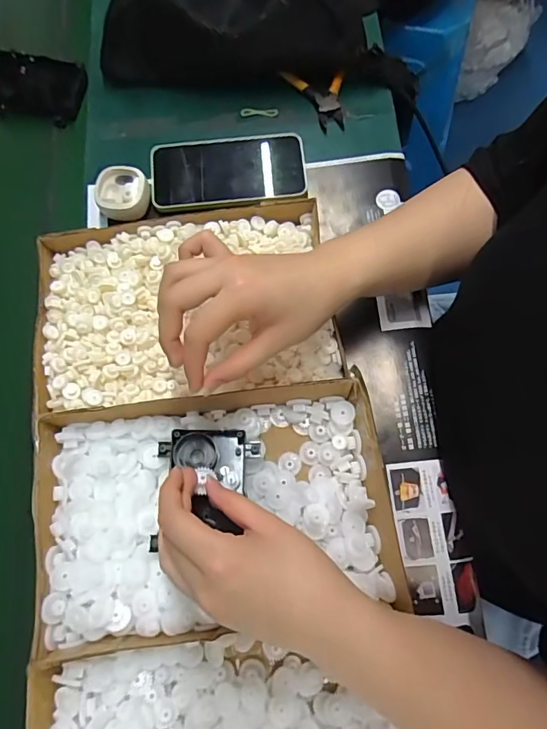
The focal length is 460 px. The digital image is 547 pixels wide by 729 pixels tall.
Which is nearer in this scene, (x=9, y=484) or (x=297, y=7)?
(x=297, y=7)

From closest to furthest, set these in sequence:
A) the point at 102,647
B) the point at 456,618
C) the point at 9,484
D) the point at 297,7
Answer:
1. the point at 102,647
2. the point at 456,618
3. the point at 297,7
4. the point at 9,484

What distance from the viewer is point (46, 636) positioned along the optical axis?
13.19 inches

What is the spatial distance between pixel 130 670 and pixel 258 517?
15.9 centimetres

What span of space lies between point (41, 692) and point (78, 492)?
0.444ft

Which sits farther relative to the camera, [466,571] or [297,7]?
[297,7]

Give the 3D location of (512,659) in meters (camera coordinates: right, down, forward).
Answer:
(0.152, 0.188, 0.290)

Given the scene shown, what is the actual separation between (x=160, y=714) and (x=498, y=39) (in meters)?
1.511

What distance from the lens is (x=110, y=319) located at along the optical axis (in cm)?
39.8

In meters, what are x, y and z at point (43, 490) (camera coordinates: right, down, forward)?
(-0.180, 0.099, 0.358)

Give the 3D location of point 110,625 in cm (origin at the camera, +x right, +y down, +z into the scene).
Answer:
(-12.0, 19.1, 33.5)

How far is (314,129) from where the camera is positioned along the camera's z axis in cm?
49.7

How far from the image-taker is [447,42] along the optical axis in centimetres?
84.6

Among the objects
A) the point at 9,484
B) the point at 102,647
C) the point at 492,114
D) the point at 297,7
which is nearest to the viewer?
the point at 102,647

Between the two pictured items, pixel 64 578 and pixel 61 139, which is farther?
pixel 61 139

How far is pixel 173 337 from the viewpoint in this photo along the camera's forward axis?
1.046 ft

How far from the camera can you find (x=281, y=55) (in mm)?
466

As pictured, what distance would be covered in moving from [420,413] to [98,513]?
0.283 metres

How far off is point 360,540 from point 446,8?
925 mm

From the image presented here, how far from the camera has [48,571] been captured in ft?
1.131

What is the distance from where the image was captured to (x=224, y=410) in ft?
1.319

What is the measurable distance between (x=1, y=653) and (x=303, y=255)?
691 millimetres

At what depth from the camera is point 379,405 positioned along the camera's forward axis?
0.415m
